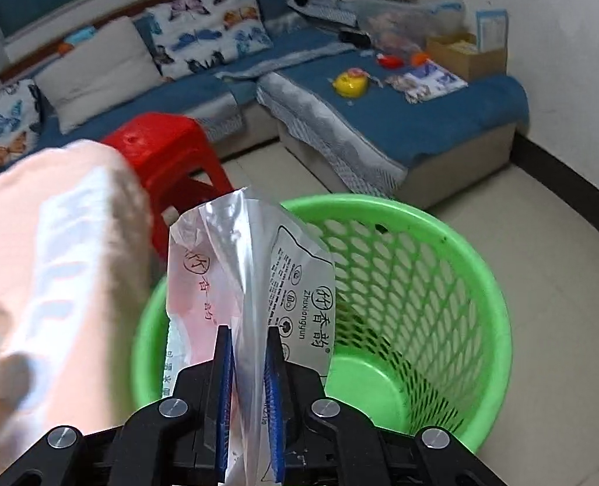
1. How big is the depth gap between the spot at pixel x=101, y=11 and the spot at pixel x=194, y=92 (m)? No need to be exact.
0.4
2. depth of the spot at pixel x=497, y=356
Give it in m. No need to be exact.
0.2
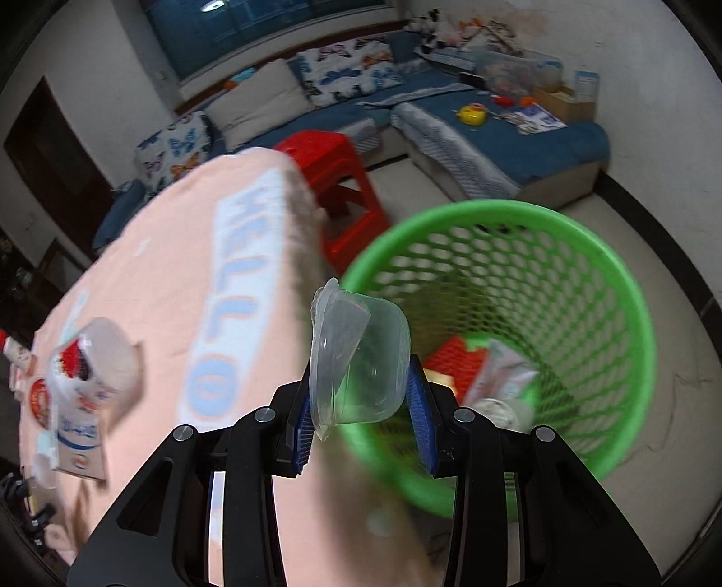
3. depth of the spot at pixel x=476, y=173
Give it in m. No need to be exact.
0.8
